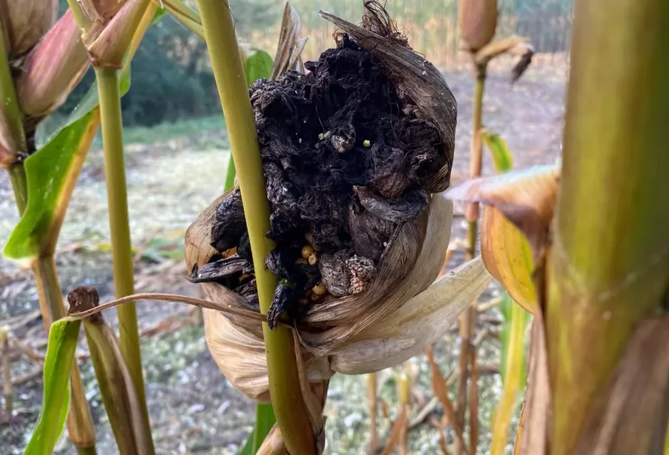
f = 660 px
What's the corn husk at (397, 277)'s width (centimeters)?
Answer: approximately 14.3 centimeters
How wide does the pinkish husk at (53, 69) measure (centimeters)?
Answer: approximately 4.2 centimeters
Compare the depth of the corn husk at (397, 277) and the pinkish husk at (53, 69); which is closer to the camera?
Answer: the corn husk
